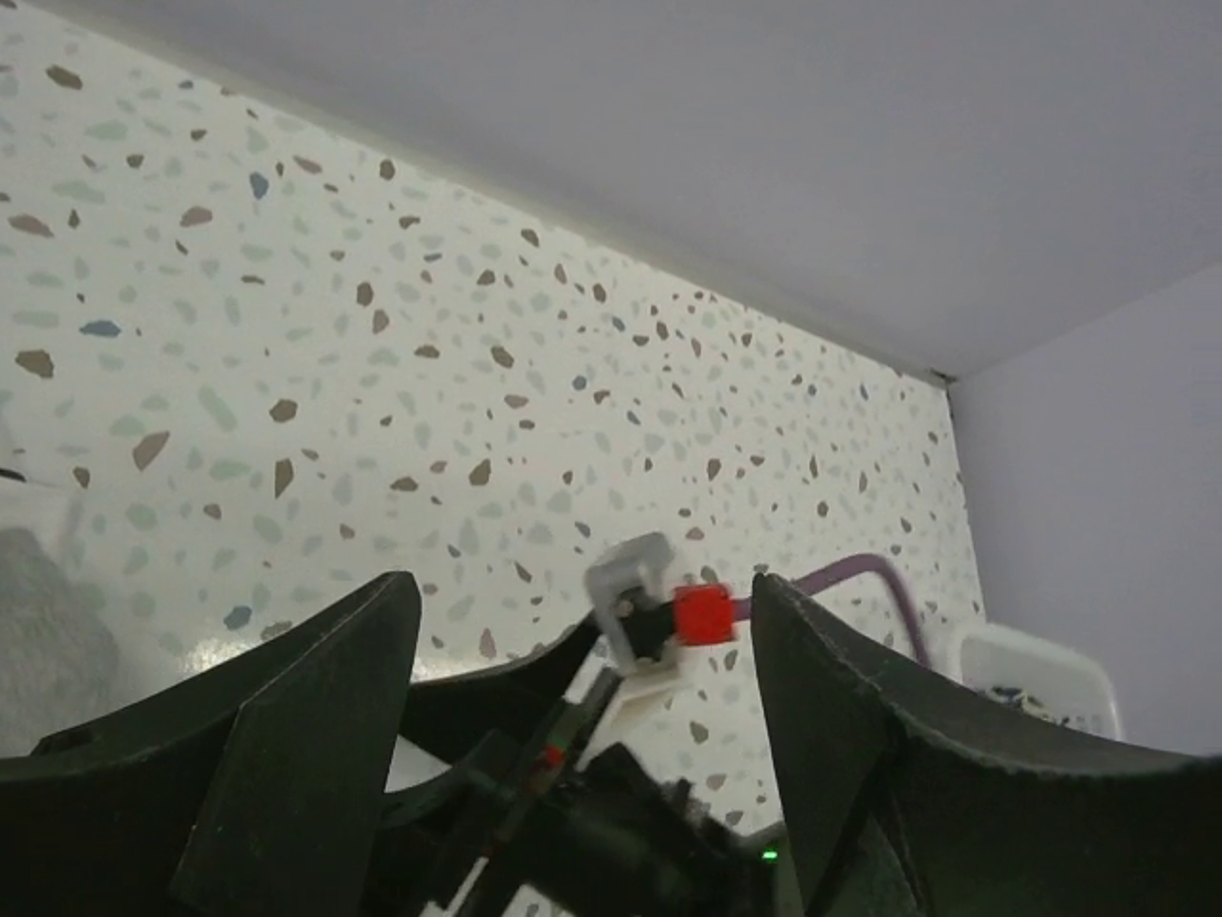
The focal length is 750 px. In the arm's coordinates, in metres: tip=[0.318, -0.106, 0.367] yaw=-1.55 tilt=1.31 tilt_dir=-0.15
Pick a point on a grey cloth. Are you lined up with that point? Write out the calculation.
Grey cloth: pixel (58, 650)
Where the gripper would land if lowered vertically: (272, 721)
Gap right in the image ~ -0.108 m
Gap up in the image ~ 0.030 m
Image right, in the arm's axes = (cos(yaw), sin(yaw)) = (cos(-1.55), sin(-1.55)) = (0.021, -1.000)
Image up, in the arm's axes = (-sin(yaw), cos(yaw)) = (1.000, 0.021)
Move = gap right * image right + gap up * image up = -0.108 * (0.021, -1.000) + 0.030 * (1.000, 0.021) = (0.028, 0.109) m
Goal = tip + move = (0.318, -0.106) + (0.028, 0.109) = (0.346, 0.003) m
Distance to move = sqrt(0.028**2 + 0.109**2) = 0.113 m
Lined up (within 0.02 m)? 0.113 >= 0.02, so no
